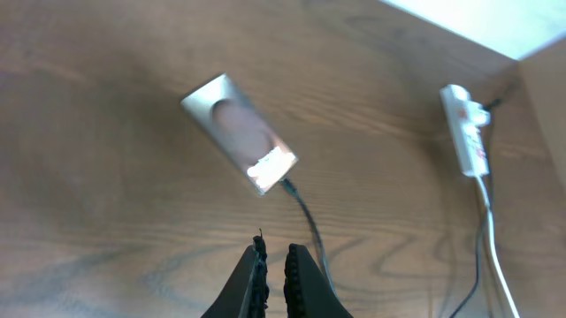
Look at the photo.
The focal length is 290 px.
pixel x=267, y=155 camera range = 38.7 cm.
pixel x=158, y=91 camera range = 35.6 cm.
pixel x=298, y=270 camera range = 7.5 cm.
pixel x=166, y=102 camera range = 35.6 cm.
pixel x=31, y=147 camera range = 28.1 cm.
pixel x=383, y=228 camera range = 45.2 cm.
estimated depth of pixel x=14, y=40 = 30.2 cm.
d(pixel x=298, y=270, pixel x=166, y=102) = 33.5 cm.
